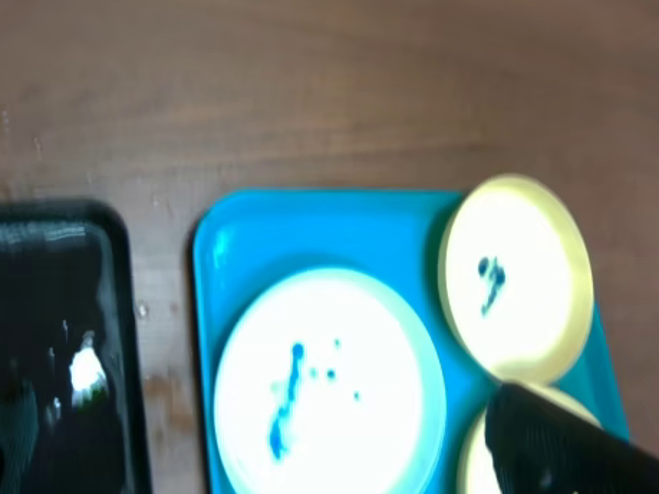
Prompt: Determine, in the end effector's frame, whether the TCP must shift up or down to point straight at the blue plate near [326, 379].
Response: The gripper should go down.

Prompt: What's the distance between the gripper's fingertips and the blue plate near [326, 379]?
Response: Estimated at 26.6 cm.

